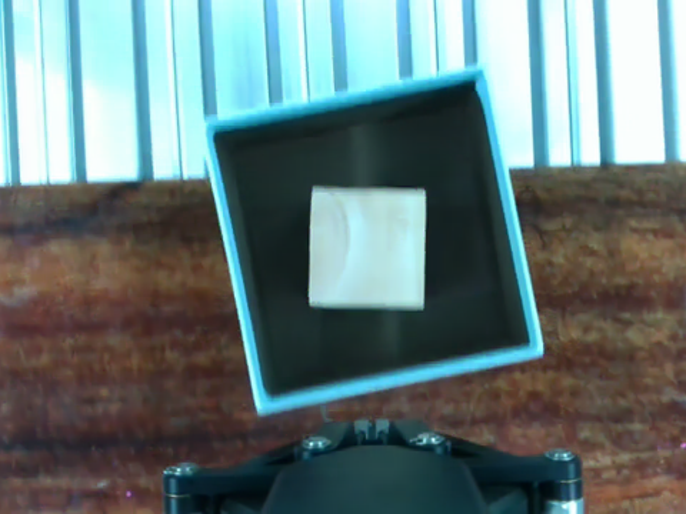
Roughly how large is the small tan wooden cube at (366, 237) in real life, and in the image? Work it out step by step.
Real size ≈ 6.2 cm
Endpoints: (365, 307), (368, 187)
Size in the image = √((368 - 365)² + (307 - 187)²) = 120 px
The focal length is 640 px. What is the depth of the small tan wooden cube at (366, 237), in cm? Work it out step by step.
Depth = focal length · real size / size in the image = 640 · 6.2 / 120 = 33.1 cm
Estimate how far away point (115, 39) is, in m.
0.394
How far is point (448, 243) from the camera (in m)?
0.391
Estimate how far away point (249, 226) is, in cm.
38.5
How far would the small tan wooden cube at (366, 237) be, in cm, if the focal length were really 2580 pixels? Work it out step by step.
Depth = focal length · real size / size in the image = 2580 · 6.2 / 120 = 133.3 cm
